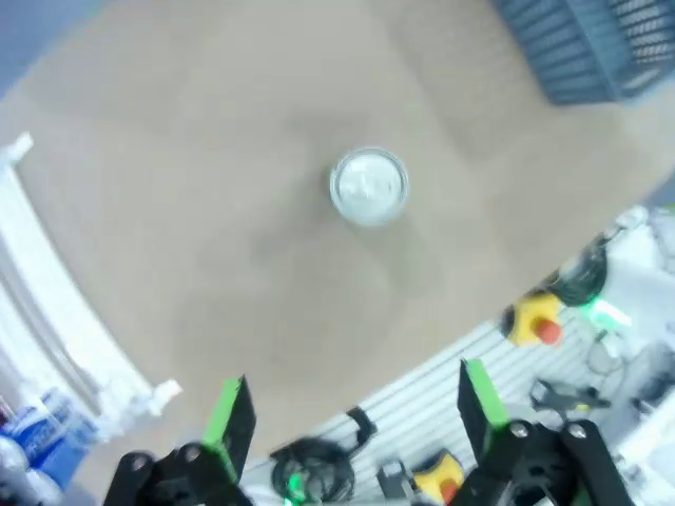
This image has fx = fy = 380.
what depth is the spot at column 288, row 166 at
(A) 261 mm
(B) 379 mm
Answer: B
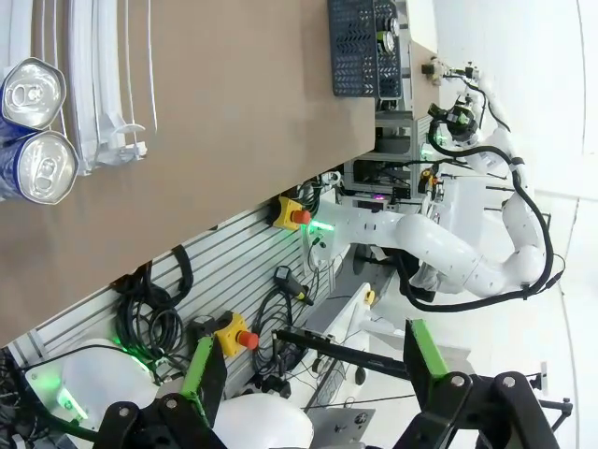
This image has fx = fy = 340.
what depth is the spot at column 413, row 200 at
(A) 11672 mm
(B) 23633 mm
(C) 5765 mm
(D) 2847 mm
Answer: D
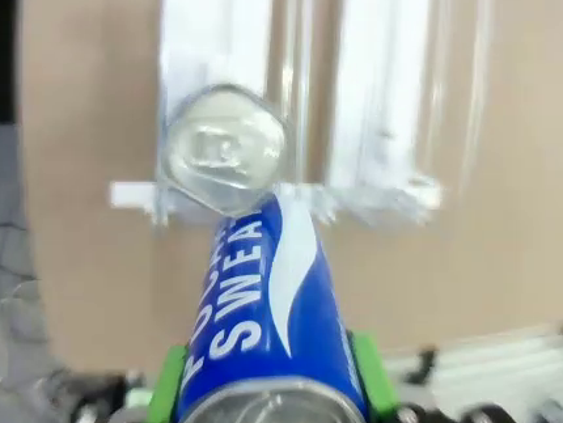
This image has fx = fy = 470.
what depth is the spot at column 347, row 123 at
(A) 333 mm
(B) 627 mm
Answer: A
